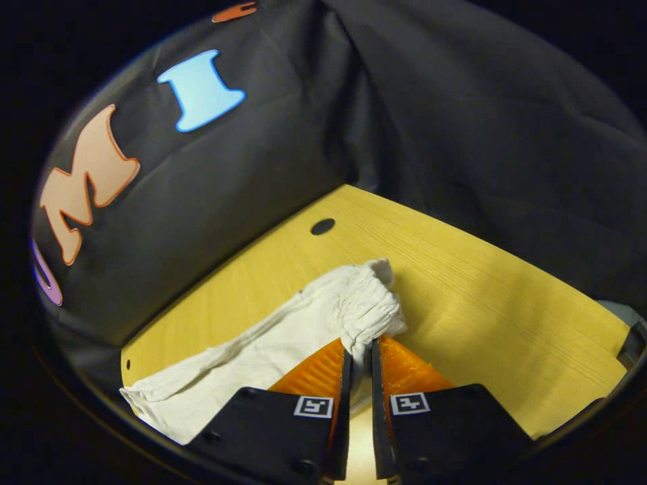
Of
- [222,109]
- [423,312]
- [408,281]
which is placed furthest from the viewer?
[222,109]

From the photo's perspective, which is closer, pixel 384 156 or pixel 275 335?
pixel 275 335

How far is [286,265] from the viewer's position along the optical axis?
1.340ft

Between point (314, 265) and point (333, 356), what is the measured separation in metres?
0.266

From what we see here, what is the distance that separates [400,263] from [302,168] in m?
0.354

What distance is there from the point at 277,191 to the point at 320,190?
0.120 meters

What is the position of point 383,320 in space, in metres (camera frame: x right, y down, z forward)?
(0.038, 0.058, 0.129)

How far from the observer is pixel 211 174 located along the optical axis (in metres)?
0.391

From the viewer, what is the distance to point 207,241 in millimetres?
449

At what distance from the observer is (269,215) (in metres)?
0.507

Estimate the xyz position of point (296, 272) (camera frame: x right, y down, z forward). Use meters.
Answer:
(-0.049, 0.060, 0.378)

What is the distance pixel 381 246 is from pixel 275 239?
0.267 m

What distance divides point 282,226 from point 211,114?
0.355 metres

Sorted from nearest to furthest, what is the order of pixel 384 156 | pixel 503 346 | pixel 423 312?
pixel 503 346 → pixel 423 312 → pixel 384 156

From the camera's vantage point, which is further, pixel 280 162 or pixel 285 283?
pixel 280 162

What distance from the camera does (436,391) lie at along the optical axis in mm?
57

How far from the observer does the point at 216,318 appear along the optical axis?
1.196ft

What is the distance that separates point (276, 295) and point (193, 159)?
350 mm

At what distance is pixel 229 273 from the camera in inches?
18.53

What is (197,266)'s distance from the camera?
1.511 feet

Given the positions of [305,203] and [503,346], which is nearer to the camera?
[503,346]

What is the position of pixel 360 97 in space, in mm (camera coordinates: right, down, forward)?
(84, -478, 485)

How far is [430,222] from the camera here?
316 millimetres
